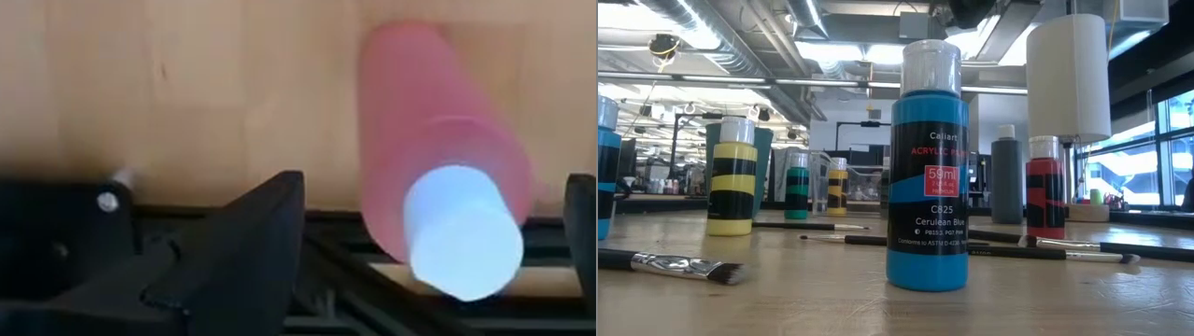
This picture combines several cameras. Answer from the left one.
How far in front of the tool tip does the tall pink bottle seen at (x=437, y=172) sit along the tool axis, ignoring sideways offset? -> 0.035 metres in the pointing direction.
